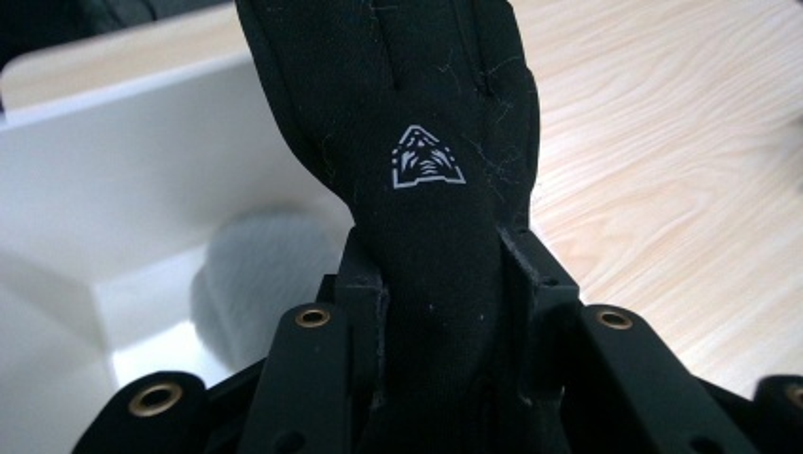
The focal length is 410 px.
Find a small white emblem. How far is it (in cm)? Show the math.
Position in the image: (430, 159)
Endpoints: (393, 158), (450, 152)
Span in the image = √((450 − 393)² + (158 − 152)²) = 57 px
Physical span ≈ 1.3 cm
Distance from the camera = focal length × physical span ÷ span in the image = 410 × 1.3 ÷ 57 = 9.4 cm
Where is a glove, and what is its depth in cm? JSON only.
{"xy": [430, 256], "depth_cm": 8.3}
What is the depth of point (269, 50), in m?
0.097
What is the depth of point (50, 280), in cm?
23.2
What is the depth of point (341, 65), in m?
0.097
